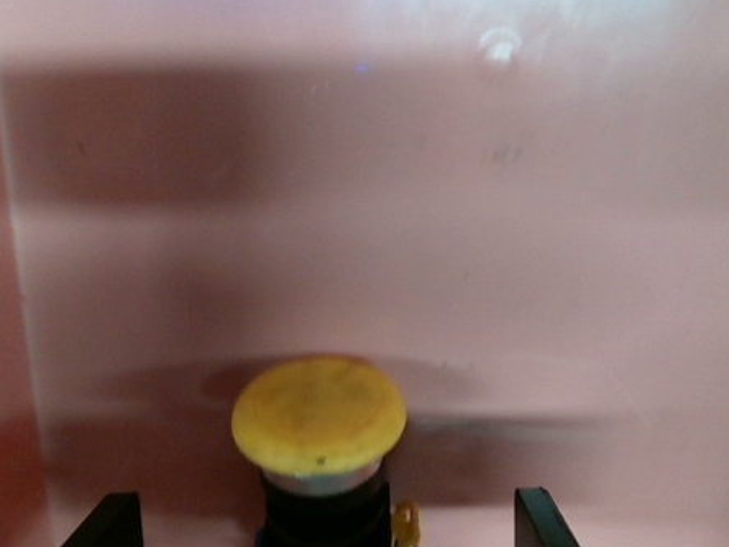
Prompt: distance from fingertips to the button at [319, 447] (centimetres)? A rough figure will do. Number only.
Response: 4

